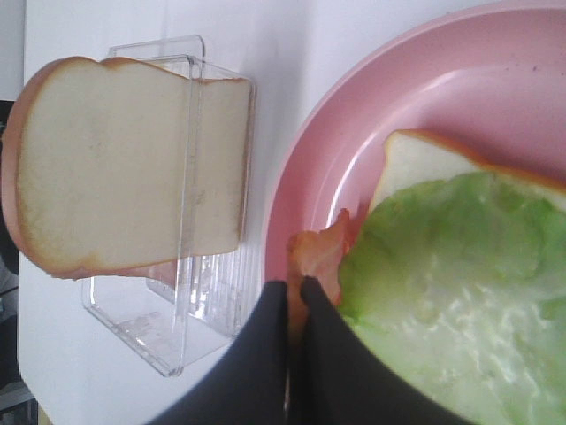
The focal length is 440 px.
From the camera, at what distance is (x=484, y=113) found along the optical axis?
0.558 feet

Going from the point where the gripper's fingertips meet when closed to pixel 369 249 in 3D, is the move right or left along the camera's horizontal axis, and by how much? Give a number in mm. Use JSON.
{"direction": "right", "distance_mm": 35}

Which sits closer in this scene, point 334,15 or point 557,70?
point 557,70

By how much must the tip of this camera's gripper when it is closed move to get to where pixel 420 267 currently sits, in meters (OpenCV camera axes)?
(0.051, -0.004, 0.046)

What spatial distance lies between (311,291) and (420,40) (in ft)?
0.357

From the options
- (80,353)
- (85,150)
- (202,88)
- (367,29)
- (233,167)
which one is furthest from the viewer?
(80,353)

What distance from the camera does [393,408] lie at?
63 mm

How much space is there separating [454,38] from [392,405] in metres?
0.138

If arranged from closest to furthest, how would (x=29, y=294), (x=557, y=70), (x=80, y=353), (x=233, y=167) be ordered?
(x=557, y=70)
(x=233, y=167)
(x=80, y=353)
(x=29, y=294)

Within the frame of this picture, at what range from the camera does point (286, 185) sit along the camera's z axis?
21.6 centimetres

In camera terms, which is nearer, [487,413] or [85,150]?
[487,413]

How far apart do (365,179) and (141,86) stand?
11.3 cm

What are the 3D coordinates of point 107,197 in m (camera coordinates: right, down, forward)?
(-0.080, 0.001, 0.202)

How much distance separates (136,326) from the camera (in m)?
0.311

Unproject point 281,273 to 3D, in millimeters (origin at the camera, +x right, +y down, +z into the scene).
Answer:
(-1, 40, 228)

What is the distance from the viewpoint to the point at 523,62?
0.156 m

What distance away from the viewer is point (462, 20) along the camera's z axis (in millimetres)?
152

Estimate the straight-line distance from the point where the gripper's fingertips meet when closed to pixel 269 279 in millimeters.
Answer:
106

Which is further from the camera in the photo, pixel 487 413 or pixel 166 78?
pixel 166 78

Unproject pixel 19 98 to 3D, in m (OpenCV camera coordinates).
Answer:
(-0.105, -0.039, 0.178)

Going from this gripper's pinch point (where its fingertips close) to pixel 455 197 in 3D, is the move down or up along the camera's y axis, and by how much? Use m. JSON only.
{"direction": "up", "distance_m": 0.031}

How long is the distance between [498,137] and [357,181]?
0.063 metres

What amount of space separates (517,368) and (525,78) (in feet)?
0.324

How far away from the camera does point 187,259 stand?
24.7 cm

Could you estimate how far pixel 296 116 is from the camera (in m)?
0.246

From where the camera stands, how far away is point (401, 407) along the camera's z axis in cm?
6.3

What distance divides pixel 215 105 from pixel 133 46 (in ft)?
0.537
